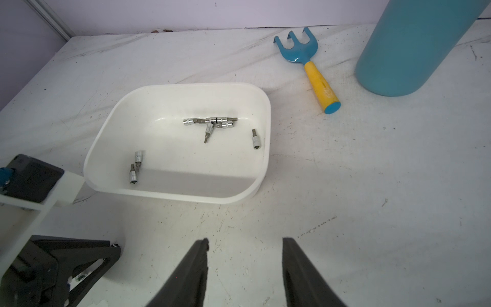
A vertical partition drawn in the image halfway between the yellow handle and the blue vase splits the picture in two. Which part holds the yellow handle: right or left?
left
Working up from the photo's lower edge, would the yellow handle be met sooner than the blue vase?
yes
Would pushing the yellow handle to the right, as seen from the camera, move it toward the blue vase?
yes
